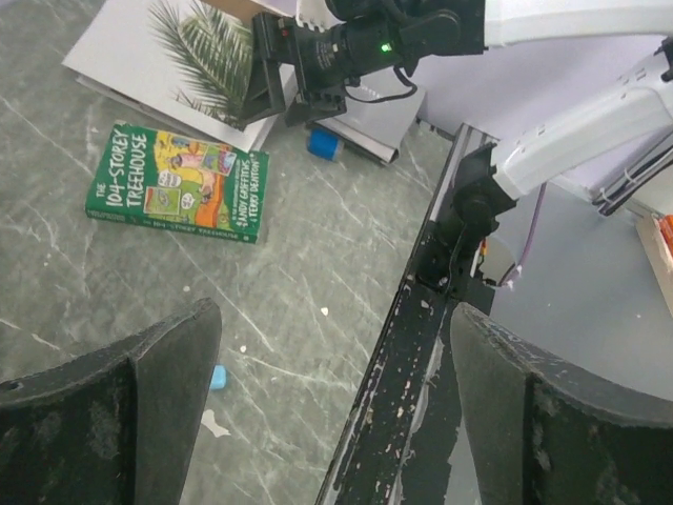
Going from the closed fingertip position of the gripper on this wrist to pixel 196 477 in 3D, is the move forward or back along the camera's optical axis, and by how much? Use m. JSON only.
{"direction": "forward", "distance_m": 0.268}

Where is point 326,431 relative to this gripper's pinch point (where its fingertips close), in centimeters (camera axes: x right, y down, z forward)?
(-0.9, 16.8, 32.0)

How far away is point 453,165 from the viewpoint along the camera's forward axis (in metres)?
0.767

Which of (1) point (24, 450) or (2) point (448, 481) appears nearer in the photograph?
(1) point (24, 450)

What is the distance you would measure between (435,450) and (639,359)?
37.0cm

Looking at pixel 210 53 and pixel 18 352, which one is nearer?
pixel 18 352

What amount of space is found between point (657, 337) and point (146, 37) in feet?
2.826

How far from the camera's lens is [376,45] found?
0.450 m

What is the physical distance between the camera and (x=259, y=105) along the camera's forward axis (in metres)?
0.518

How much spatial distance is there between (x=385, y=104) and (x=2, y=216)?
543 millimetres

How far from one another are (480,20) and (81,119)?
513 mm

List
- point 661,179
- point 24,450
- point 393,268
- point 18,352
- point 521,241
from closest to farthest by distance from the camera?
point 24,450 < point 18,352 < point 393,268 < point 521,241 < point 661,179

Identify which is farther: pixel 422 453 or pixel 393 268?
pixel 393 268

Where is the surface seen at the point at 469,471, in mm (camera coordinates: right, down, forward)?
(144, 236, 479)

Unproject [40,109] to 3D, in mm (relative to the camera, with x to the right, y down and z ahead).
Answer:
(-386, -186, 602)

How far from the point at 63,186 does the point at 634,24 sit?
616mm

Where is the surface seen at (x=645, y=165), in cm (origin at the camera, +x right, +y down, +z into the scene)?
(51.4, -14.4, 73.0)

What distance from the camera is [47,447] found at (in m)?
0.066

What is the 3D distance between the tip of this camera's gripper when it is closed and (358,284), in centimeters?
43.3

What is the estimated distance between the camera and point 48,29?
2.258ft

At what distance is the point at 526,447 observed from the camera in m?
0.082

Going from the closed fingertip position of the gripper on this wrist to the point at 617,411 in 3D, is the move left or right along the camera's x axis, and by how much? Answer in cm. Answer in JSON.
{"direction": "right", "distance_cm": 4.1}

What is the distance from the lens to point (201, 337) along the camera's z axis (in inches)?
5.13

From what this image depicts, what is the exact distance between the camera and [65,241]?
0.511m

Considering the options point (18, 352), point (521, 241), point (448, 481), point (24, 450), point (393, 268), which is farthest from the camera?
point (521, 241)

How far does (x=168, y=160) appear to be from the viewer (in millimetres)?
575

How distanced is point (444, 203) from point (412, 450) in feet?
1.245
